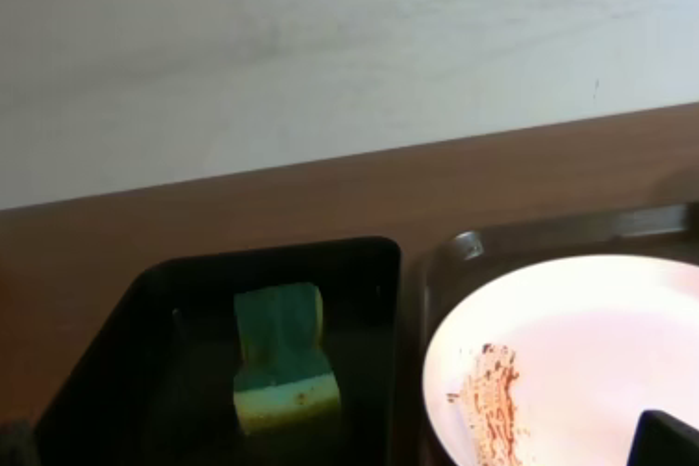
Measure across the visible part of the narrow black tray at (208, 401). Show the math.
Actual size: about 17.5 cm
Edges: (54, 401), (390, 401)
Apparent size = 390 - 54 = 336 px
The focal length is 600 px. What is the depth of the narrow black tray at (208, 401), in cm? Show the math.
Distance from the camera = focal length * actual size / apparent size = 600 * 17.5 / 336 = 31.2 cm
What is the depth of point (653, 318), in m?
0.33
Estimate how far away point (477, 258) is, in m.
0.42
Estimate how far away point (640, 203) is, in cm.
43.9
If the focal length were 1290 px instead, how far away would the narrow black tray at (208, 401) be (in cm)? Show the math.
Distance from the camera = focal length * actual size / apparent size = 1290 * 17.5 / 336 = 67.2 cm
